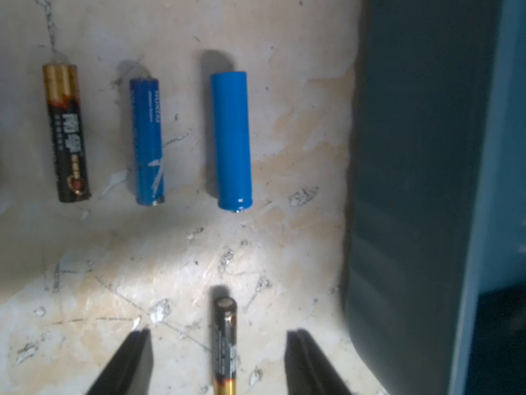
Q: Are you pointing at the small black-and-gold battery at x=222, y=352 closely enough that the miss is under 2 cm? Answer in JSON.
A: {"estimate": false}
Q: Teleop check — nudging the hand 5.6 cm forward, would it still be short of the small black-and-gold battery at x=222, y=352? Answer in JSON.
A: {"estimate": false}
